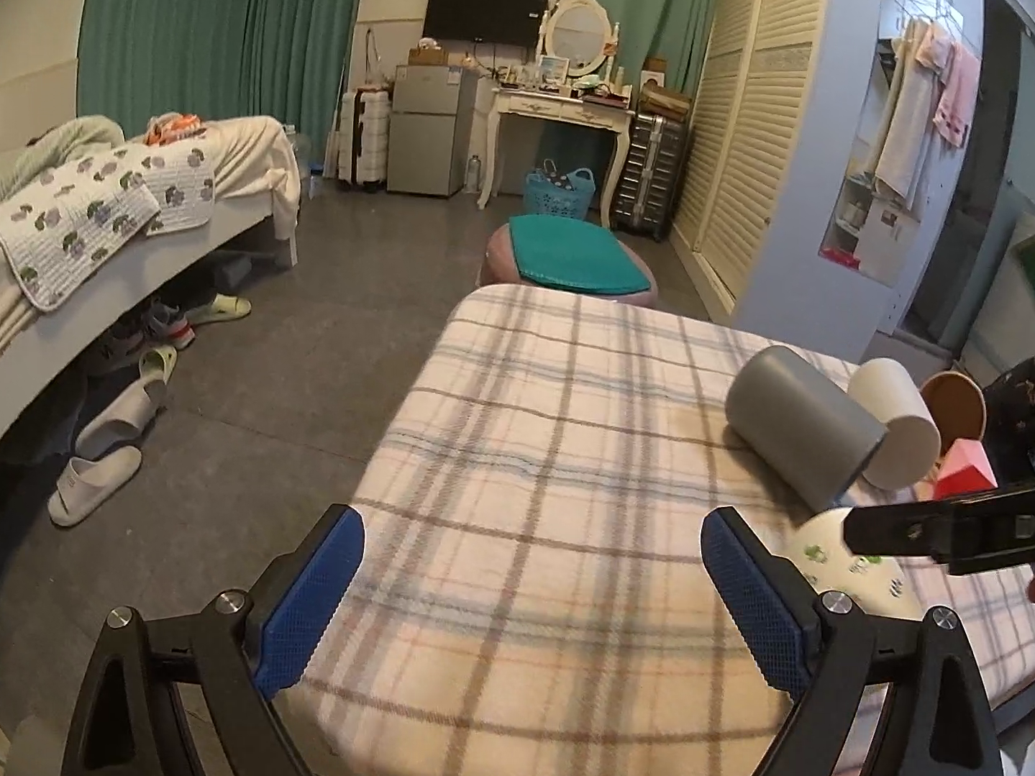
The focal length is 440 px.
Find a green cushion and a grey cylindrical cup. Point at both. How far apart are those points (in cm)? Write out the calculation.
Green cushion: pixel (565, 253), depth ≈ 63.0 cm
Grey cylindrical cup: pixel (797, 418), depth ≈ 22.9 cm
Offset in the image plane ≈ 24.1 cm
Depth offset = 63.0 − 22.9 = 40.1 cm
Total distance = √(offset in the image plane² + depth offset²) = √(24.1² + 40.1²) = 46.8 cm
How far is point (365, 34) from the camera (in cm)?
211.1
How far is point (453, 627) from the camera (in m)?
0.16
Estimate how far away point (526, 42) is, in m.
2.07
